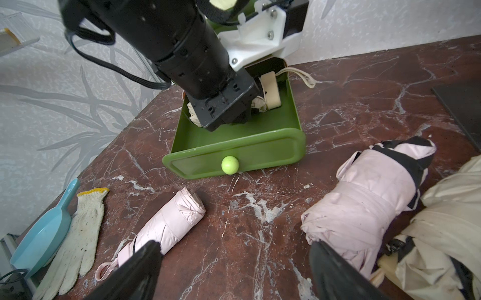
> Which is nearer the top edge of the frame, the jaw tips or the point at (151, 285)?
The jaw tips.
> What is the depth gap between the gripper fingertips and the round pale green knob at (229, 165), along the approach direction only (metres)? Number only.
0.142
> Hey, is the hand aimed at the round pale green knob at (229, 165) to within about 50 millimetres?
Yes.
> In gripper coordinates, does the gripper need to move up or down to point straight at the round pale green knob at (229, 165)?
down
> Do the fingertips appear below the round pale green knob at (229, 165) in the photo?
Yes.
